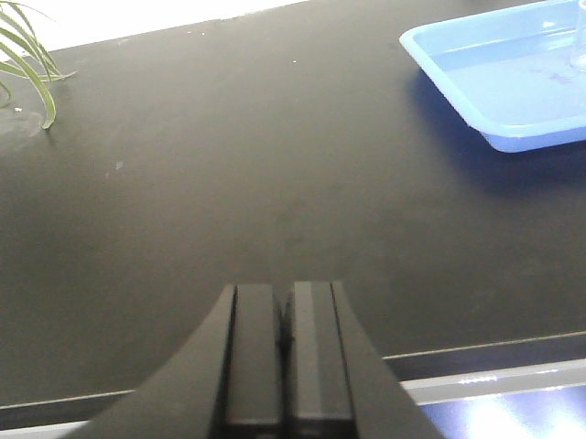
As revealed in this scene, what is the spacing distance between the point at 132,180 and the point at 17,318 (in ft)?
0.517

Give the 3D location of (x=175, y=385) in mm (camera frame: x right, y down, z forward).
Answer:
(-18, 30, 73)

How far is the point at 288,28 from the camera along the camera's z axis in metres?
0.685

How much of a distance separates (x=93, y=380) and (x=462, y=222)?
25.0cm

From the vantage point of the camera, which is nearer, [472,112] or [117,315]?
[117,315]

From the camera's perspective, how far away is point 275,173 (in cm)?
38.9

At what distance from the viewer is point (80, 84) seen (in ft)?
2.129

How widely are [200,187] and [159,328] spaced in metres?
0.145

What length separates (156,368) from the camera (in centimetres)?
25.9

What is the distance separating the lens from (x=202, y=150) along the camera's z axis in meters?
0.443

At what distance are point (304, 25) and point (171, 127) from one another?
30.9cm

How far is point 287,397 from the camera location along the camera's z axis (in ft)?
0.261

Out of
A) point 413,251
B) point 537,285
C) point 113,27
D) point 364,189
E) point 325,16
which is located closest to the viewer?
point 537,285

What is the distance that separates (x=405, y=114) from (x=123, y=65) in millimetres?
456

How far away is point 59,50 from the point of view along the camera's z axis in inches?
30.82

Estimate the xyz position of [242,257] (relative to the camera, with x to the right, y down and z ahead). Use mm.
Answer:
(-30, 41, 315)

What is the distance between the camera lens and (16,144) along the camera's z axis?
533 mm

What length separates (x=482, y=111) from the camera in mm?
406

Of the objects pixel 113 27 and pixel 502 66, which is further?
pixel 113 27

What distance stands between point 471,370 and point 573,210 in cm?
13.3

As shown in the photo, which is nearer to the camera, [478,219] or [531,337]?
[531,337]

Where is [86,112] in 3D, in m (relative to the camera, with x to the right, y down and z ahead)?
(-0.249, -0.110, 0.568)

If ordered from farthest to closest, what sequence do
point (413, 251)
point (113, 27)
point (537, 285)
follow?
1. point (113, 27)
2. point (413, 251)
3. point (537, 285)
